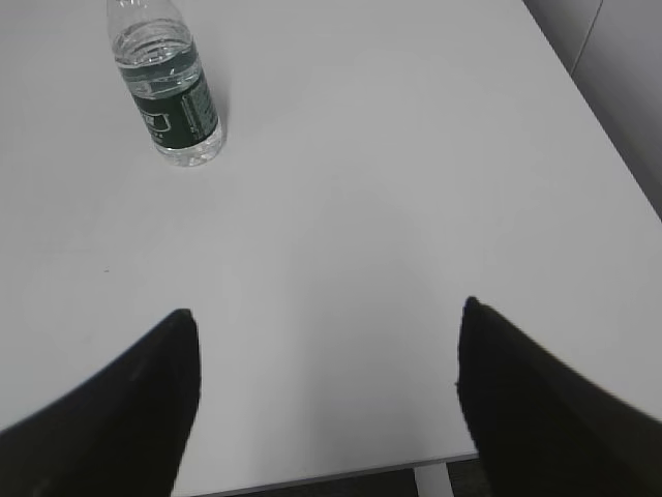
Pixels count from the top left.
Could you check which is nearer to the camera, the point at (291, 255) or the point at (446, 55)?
point at (291, 255)
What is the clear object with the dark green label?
A plastic bottle
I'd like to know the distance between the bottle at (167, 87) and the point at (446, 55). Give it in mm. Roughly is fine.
292
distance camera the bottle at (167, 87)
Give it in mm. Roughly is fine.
377
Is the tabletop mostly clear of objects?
Yes, most of the tabletop is empty.
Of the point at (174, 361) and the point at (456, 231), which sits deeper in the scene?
point at (456, 231)
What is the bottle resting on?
A white table
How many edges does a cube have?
Twelve edges
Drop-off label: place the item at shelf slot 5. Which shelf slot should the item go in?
Slot 5
